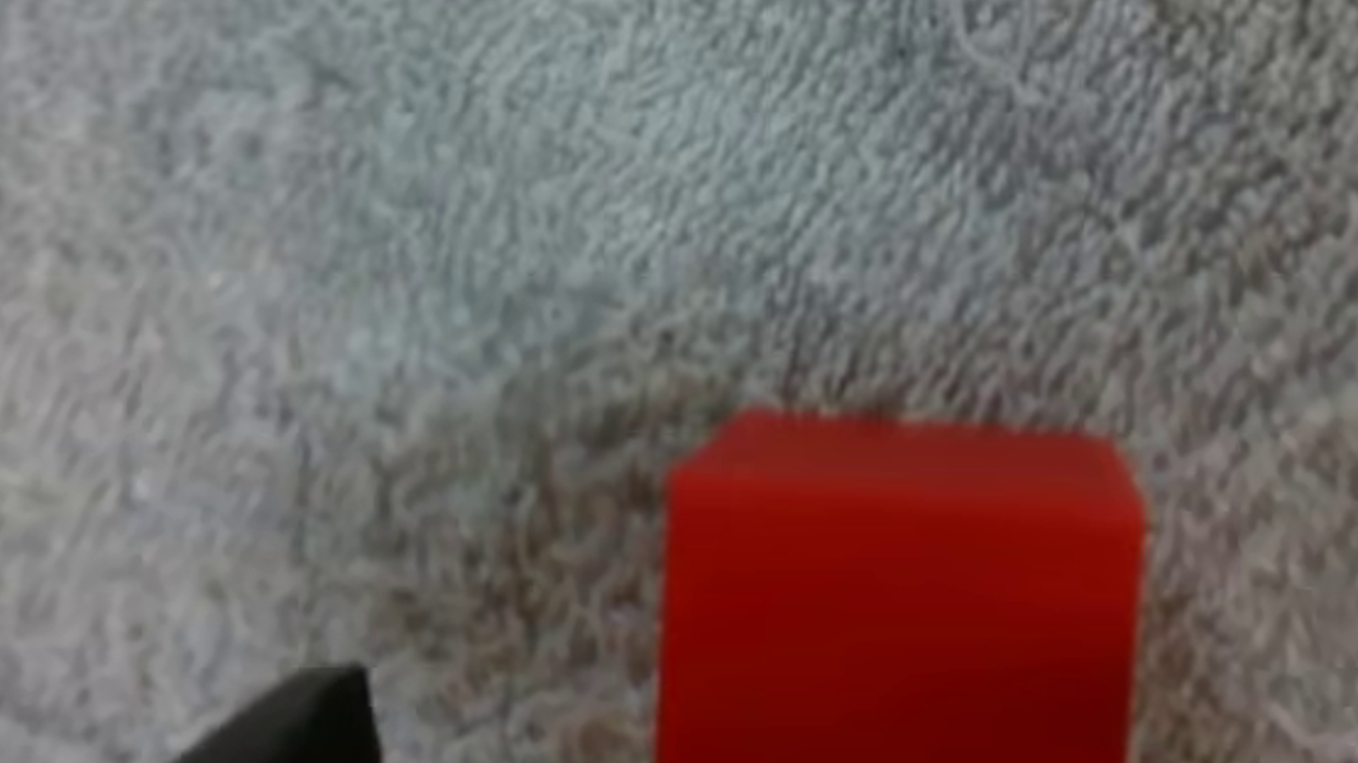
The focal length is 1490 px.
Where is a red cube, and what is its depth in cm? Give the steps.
Location: (896, 683)
Endpoints: (658, 666), (1129, 707)
Span in pixels = sqrt((1129 - 658)**2 + (707 - 666)**2) = 473 px
Actual span ~ 3.8 cm
Depth = focal length * actual span / span in pixels = 1490 * 3.8 / 473 = 12.0 cm
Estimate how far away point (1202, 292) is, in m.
0.15
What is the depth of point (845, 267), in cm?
14.8
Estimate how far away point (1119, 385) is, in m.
0.15
